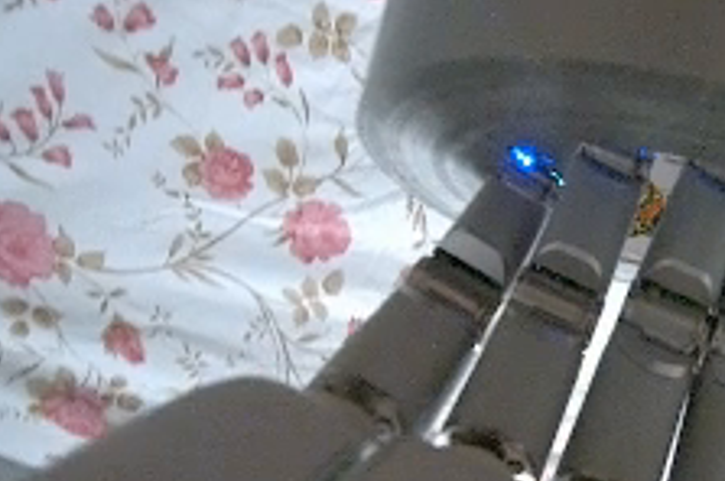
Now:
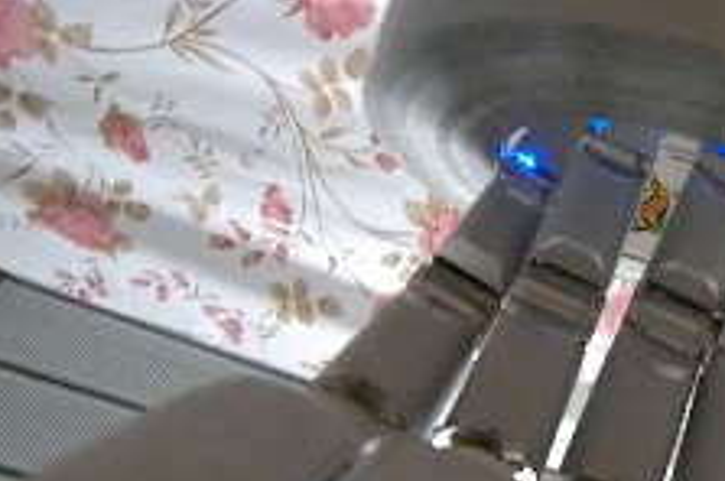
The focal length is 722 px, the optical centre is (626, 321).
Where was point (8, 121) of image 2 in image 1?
[22, 330]
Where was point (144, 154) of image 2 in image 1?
[140, 357]
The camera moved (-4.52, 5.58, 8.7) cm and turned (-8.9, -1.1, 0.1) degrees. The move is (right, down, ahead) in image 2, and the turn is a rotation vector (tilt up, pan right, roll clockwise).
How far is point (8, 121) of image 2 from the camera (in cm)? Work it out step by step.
In image 1: (22, 330)
Lens distortion: small, but non-square pixels can throw off triangulation
Depth by eye ≈ 60.5 cm
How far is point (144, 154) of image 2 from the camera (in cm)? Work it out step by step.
In image 1: (140, 357)
Lens distortion: small, but non-square pixels can throw off triangulation
Depth by eye ≈ 62.6 cm
